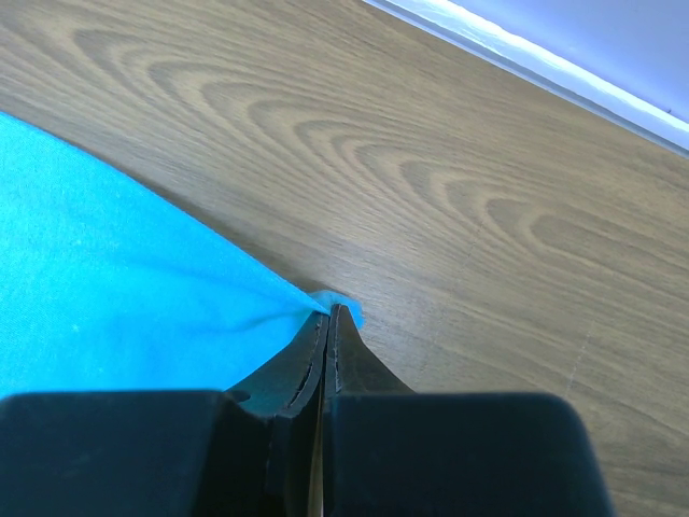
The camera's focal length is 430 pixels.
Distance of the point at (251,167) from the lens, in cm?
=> 17 cm.
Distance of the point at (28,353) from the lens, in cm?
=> 15 cm.
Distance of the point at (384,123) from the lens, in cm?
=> 18 cm.
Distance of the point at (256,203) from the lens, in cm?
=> 17 cm.
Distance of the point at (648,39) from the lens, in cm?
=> 18 cm.
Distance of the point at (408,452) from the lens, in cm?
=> 3 cm.
